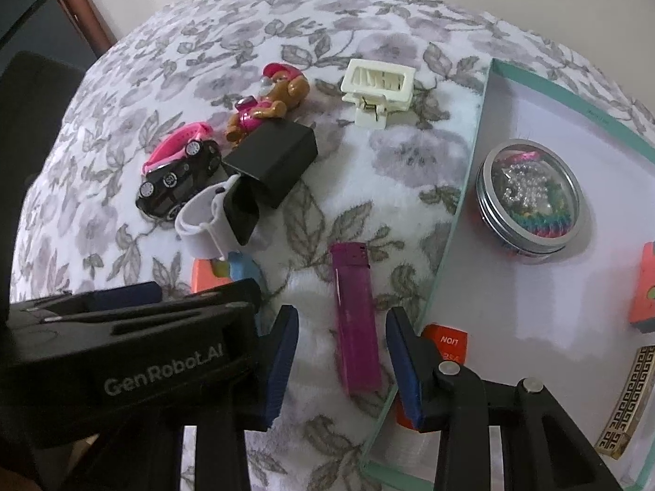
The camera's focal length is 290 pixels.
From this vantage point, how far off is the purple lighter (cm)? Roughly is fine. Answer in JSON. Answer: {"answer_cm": 13}
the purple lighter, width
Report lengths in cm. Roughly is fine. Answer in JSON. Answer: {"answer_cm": 2}
